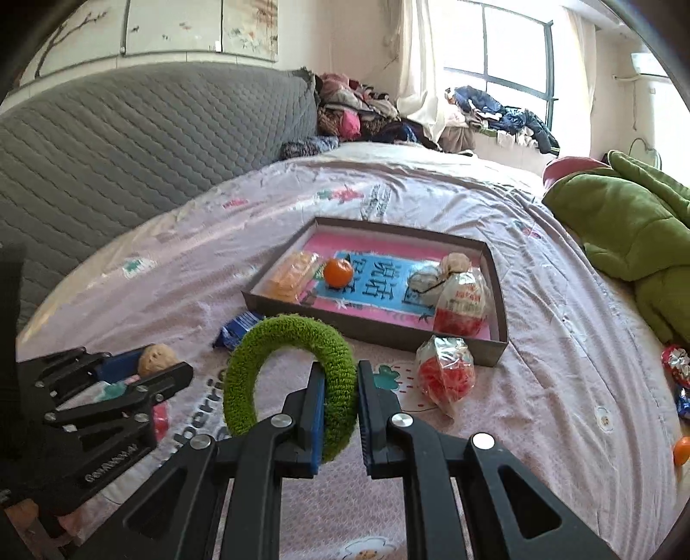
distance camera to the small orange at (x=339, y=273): 33 centimetres
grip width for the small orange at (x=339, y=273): 4 centimetres
